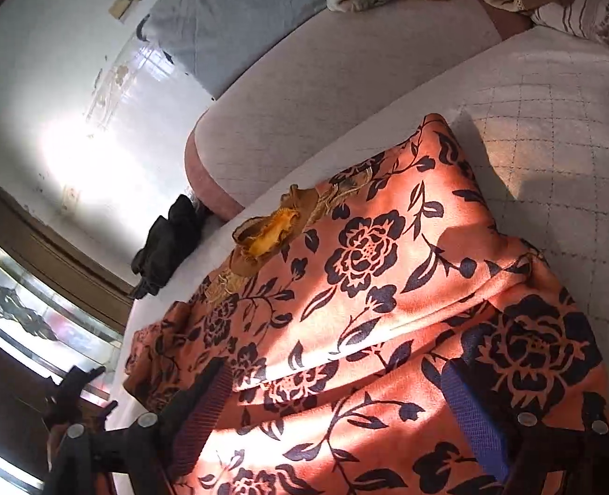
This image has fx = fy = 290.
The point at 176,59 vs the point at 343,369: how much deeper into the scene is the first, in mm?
Approximately 380 millimeters

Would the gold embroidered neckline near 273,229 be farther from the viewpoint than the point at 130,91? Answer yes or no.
No

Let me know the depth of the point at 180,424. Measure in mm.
Approximately 67 millimeters

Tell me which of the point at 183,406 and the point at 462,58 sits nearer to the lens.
The point at 183,406

